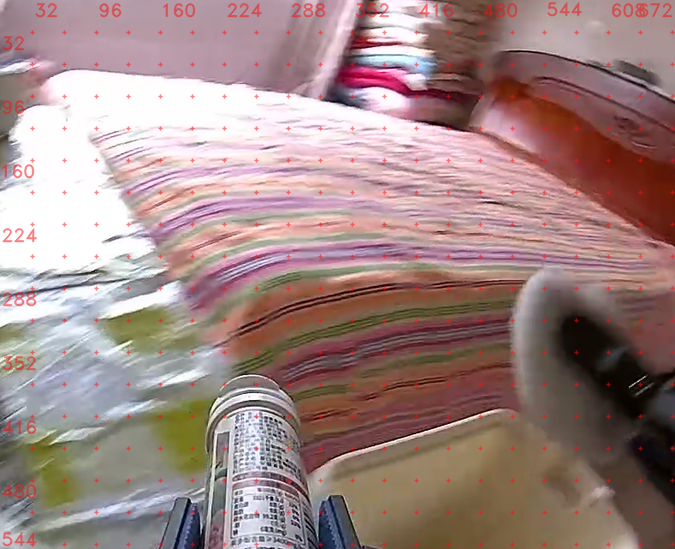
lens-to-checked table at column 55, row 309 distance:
14.1 inches
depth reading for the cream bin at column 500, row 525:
15.8 inches
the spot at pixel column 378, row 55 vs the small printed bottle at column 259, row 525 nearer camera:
The small printed bottle at column 259, row 525
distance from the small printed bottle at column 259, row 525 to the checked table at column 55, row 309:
13.0 inches
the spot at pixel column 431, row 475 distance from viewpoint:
14.1 inches
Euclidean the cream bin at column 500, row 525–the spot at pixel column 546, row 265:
22.9 inches
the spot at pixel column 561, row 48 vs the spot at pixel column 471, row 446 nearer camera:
The spot at pixel column 471, row 446
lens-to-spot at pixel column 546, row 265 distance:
34.8 inches
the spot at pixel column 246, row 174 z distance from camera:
30.0 inches
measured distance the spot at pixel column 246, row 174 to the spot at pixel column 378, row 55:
92.4 inches
